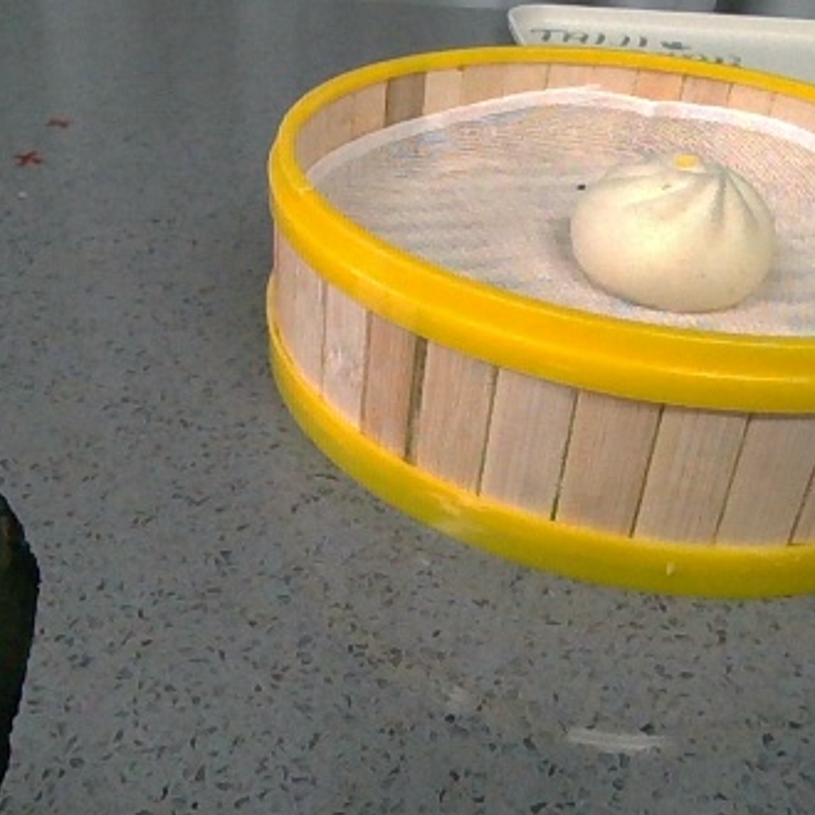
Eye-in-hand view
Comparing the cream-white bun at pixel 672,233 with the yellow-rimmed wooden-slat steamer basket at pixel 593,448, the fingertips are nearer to the yellow-rimmed wooden-slat steamer basket.
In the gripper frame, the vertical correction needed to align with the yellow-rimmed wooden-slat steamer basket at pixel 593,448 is 51 mm down.
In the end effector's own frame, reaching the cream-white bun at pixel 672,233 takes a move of 80 mm right, 37 mm down and 172 mm forward.
